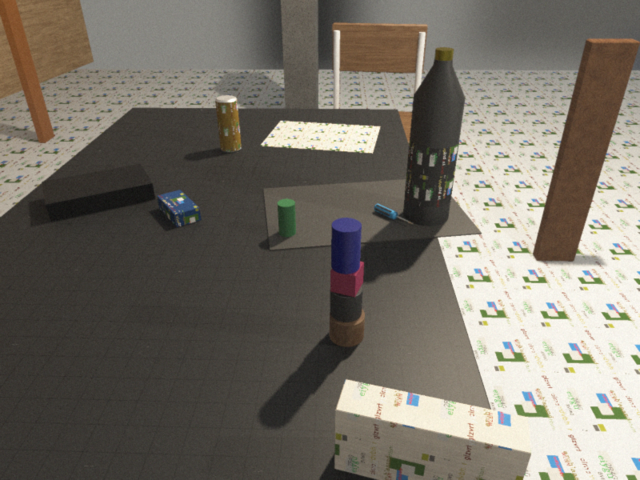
[request] what is distance of the spot at pixel (626, 453) to the camera
Don't use digits.
[reply] fifty-three inches
[request] Can you estimate how far the box at (426, 438) is from the screwdriver at (388, 212)? Don't use digits.
[reply] twenty-two inches
[request] Next, the distance between the spot at pixel (408, 347) and the spot at pixel (302, 128). Don't use digits.
[reply] thirty-six inches
[request] Not the pixel distance, the real one: how far is the can at (228, 123) from the cylinder at (286, 218)? Don't use digits.
[reply] eighteen inches
[request] What's the camera depth reading for the can at (228, 123)? Don't use digits.
[reply] forty-nine inches
